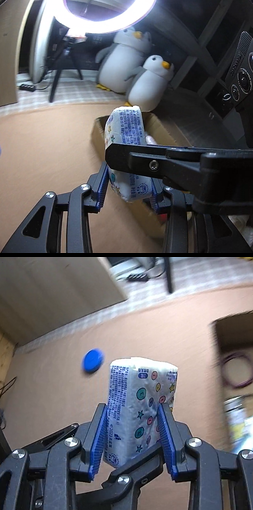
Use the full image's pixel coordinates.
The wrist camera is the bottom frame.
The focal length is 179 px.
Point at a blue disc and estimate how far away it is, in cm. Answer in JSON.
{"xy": [93, 360], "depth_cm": 36.9}
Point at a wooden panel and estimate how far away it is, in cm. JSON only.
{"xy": [30, 257], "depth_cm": 34.6}
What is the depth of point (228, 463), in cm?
6.0
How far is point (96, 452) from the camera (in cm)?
7.6
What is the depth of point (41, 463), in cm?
6.2
